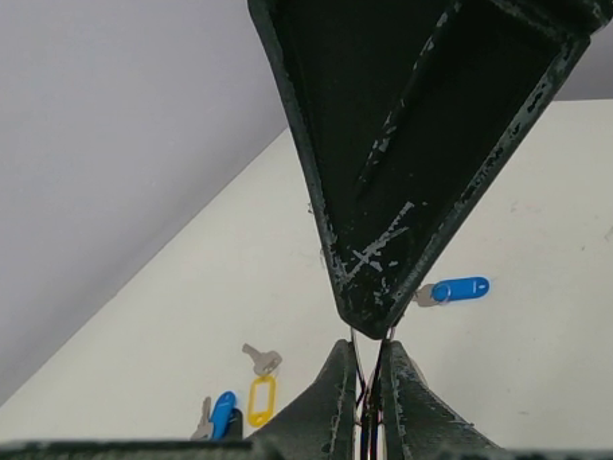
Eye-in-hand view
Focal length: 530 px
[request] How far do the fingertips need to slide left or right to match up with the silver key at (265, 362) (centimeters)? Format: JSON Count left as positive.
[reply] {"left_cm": 9.9}
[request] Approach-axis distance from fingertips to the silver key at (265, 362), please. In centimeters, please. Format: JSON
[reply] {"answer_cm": 16.5}
